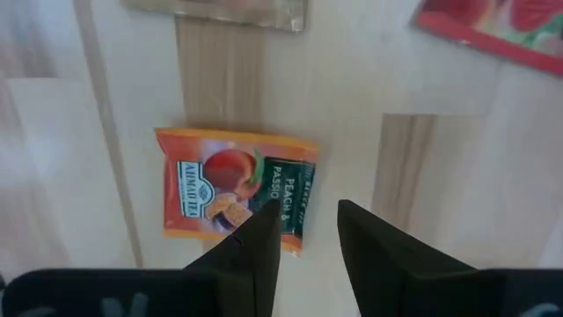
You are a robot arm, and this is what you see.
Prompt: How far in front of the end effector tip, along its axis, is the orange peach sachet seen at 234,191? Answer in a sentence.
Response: The orange peach sachet seen at 234,191 lies ahead of the gripper tips, along the gripper axis, by 1.3 inches.

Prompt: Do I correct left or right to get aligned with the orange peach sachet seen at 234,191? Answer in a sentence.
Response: In this image, the orange peach sachet seen at 234,191 sits on the gripper's left.

